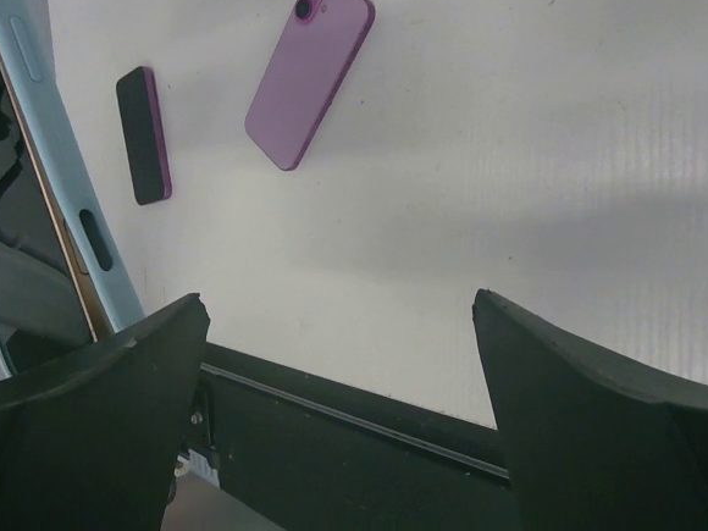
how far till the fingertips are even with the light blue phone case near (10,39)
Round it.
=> About 6 centimeters along the axis.
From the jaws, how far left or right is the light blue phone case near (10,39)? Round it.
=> Approximately 10 centimeters left.
